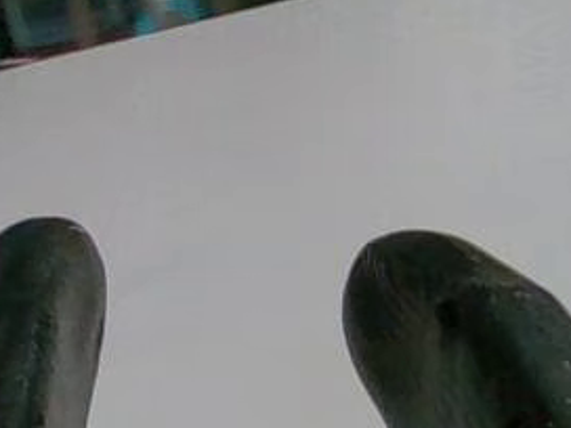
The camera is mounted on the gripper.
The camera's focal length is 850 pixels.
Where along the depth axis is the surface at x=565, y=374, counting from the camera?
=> Around 2.8 inches.
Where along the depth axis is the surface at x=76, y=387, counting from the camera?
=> Around 3.2 inches.
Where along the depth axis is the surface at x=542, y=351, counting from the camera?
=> Around 2.9 inches.
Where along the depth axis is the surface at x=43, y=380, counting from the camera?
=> Around 2.7 inches.
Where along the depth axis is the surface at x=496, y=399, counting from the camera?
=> Around 2.8 inches.
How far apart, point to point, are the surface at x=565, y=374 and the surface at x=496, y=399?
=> Around 0.2 inches.
